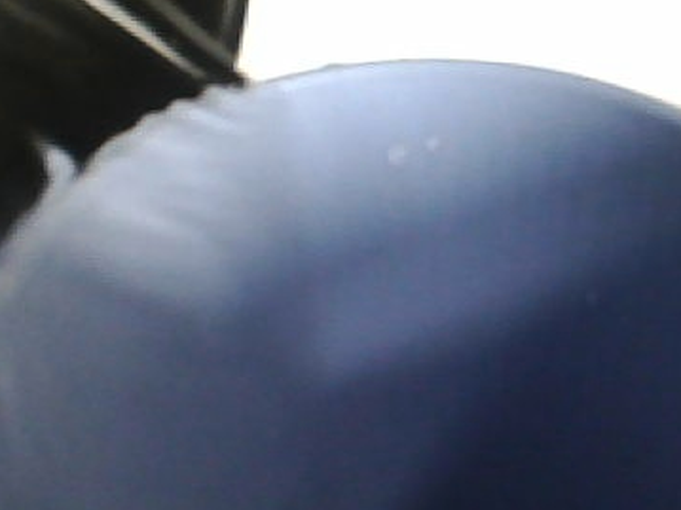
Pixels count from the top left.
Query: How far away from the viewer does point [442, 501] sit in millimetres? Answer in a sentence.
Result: The distance from the camera to point [442, 501] comes out to 150 mm.
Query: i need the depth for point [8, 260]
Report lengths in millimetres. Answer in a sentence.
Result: The estimated depth of point [8, 260] from the camera is 105 mm.
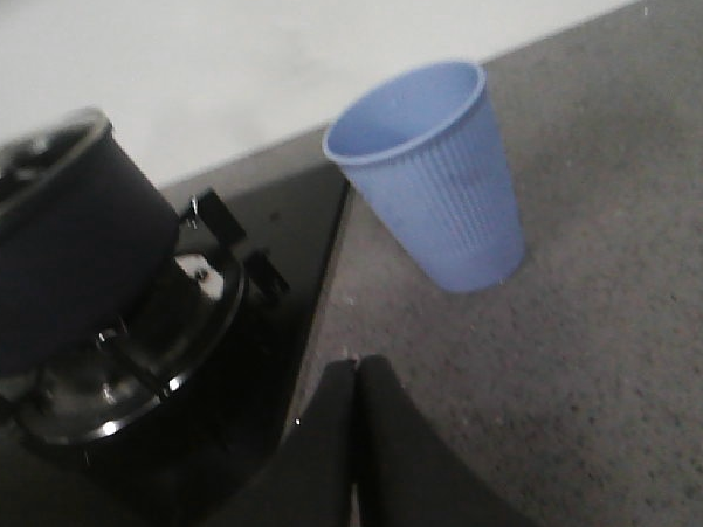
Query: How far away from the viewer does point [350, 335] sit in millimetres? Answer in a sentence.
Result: The distance from the camera to point [350, 335] comes out to 329 mm.
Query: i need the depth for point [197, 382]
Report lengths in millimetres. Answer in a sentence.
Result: The estimated depth of point [197, 382] from the camera is 356 mm.
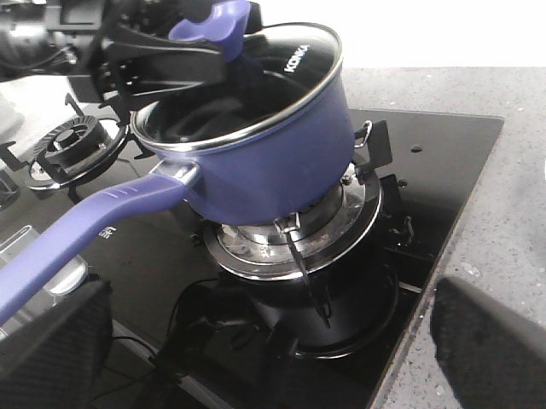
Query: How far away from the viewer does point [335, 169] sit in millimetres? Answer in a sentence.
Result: The distance from the camera to point [335, 169] comes out to 315 mm.
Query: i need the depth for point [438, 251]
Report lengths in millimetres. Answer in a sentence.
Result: The estimated depth of point [438, 251] from the camera is 325 mm.
